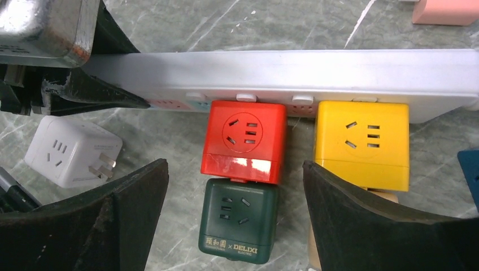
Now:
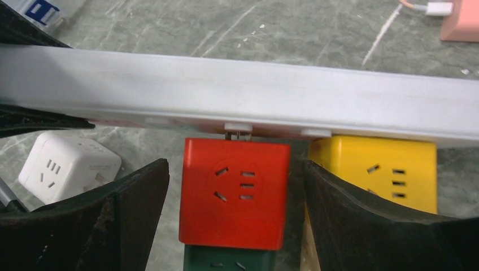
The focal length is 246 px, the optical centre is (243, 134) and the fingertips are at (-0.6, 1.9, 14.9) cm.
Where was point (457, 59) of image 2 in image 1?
[426, 40]
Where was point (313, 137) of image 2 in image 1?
[303, 106]
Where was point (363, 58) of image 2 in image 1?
[346, 41]
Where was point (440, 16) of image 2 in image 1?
[412, 2]
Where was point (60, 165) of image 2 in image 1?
[67, 145]
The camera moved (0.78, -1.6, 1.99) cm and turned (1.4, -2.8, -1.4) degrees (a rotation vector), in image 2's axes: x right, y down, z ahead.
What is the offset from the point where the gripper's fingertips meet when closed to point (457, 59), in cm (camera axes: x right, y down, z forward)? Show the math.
Same point in image 1: (426, 40)
Lens distortion: small
With the camera's turn undone = (426, 40) rotated by (-1.4, 2.8, 1.4) degrees = (446, 48)
Disparity in x = 446 − 457 = -11 px
Pixels from centre = 446 − 243 = 203 px
Depth = (focal length × move right − pixels from centre × move ahead) / disparity = (246 × 0.78 − 203 × 1.99) / (-11) = (191.88 − 403.97) / (-11) = -212.09 / (-11) = 19.3 cm
Right of the camera ≈ 17.0 cm
Down from the camera ≈ -6.0 cm
From the fingertips = (right, down, depth) − fingertips = (17.0, -6.0, 19.3) − (-0.6, 1.9, 14.9) = (17.6, -7.9, 4.4) cm
Is that point where the fingertips would close? no
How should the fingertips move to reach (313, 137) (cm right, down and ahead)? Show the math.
Same point in image 1: (303, 106)
Lens distortion: small
With the camera's turn undone = (303, 106) rotated by (-1.4, 2.8, 1.4) degrees = (316, 113)
Disparity in y = 113 − 137 = -24 px
Pixels from centre = 113 − 134 = -21 px
Depth = (focal length × move down − pixels from centre × move ahead) / disparity = (246 × (-1.6) − (-21) × 1.99) / (-24) = (-393.6 − (-41.79)) / (-24) = -351.81 / (-24) = 14.7 cm
Right of the camera = (x − centre x) × depth / focal length = (313 − 243) × 14.7 / 246 = 4.2 cm
Down from the camera = (y − centre y) × depth / focal length = (137 − 134) × 14.7 / 246 = 0.2 cm
From the fingertips = (right, down, depth) − fingertips = (4.2, 0.2, 14.7) − (-0.6, 1.9, 14.9) = (4.8, -1.7, -0.2) cm
Is that point where the fingertips would close? maybe
